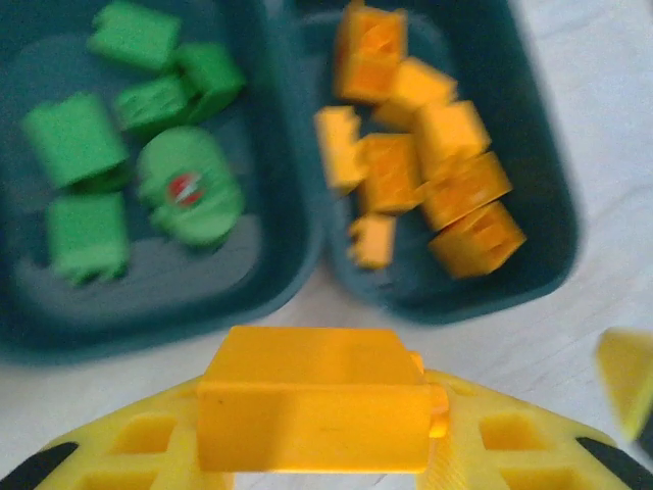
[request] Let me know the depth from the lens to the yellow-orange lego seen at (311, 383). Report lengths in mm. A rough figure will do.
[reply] Approx. 65 mm.
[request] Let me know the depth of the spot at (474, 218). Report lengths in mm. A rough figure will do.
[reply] Approx. 254 mm.
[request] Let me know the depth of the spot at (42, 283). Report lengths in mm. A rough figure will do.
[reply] Approx. 206 mm.
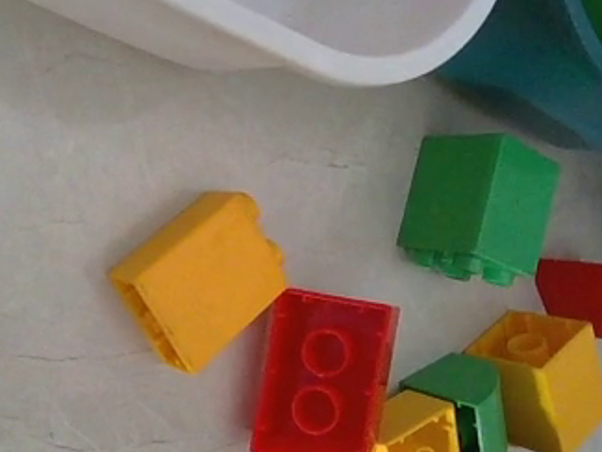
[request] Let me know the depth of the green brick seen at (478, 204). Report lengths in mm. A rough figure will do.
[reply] Approx. 231 mm.
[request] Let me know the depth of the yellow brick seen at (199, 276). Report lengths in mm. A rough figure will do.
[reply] Approx. 182 mm.
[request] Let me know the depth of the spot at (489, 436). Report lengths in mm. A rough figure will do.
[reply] Approx. 239 mm.
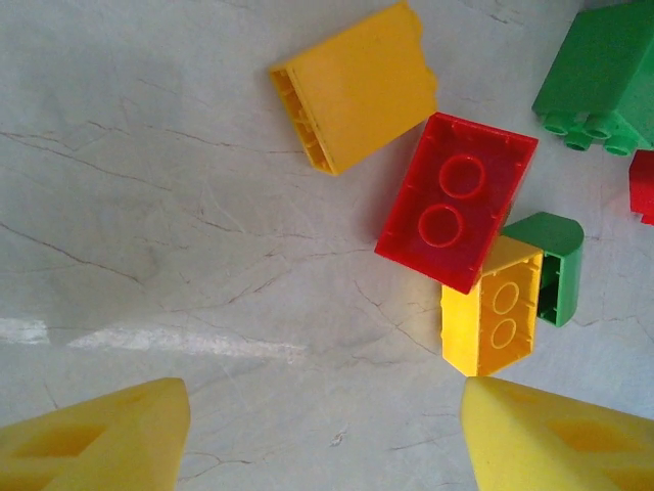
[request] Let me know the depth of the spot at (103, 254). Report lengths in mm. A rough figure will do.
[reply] Approx. 105 mm.
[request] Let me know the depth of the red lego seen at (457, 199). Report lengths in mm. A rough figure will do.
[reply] Approx. 121 mm.
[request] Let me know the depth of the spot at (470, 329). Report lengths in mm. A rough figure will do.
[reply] Approx. 150 mm.
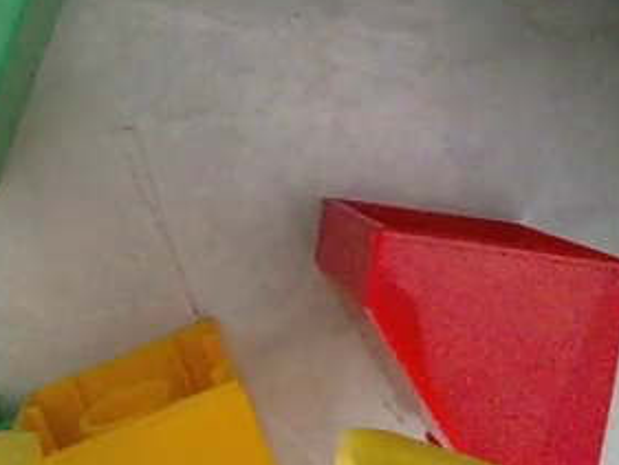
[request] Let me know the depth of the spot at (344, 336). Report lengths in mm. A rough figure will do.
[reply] Approx. 138 mm.
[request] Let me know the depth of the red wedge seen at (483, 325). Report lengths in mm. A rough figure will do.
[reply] Approx. 108 mm.
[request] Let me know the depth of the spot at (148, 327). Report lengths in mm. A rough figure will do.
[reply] Approx. 132 mm.
